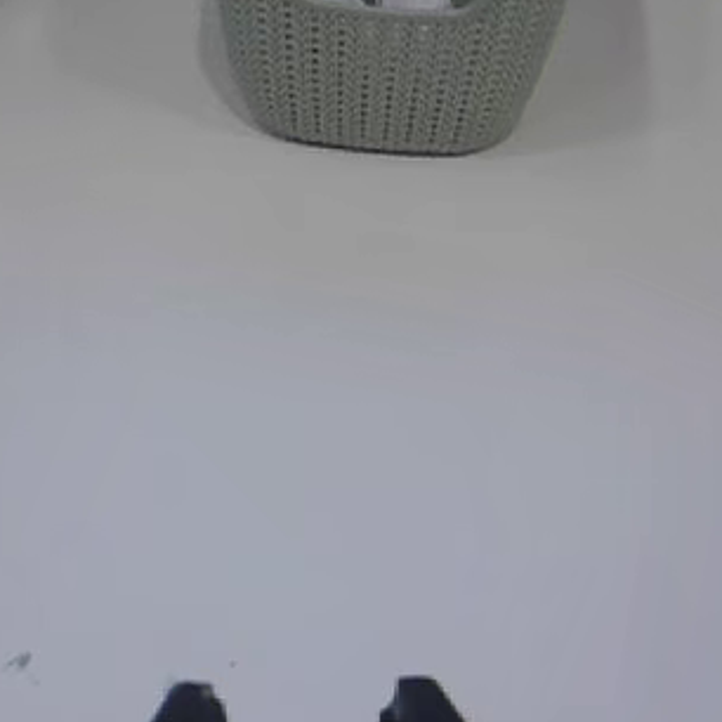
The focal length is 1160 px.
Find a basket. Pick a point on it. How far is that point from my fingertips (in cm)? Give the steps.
Where the fingertips would meet: pixel (298, 715), depth ≈ 12.1 cm
Basket: pixel (402, 81), depth ≈ 47.4 cm
Forward = object depth - fingertip depth = 47.4 - 12.1 = 35.3 cm
Right of the fingertips ≈ 3.9 cm
Down from the fingertips ≈ -18.5 cm
Straight-line distance = sqrt(forward^2 + right^2 + down^2) = sqrt(35.3^2 + 3.9^2 + (-18.5)^2) = 40.0 cm
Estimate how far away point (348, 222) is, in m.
0.486
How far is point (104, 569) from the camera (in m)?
0.381
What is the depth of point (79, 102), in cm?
53.2
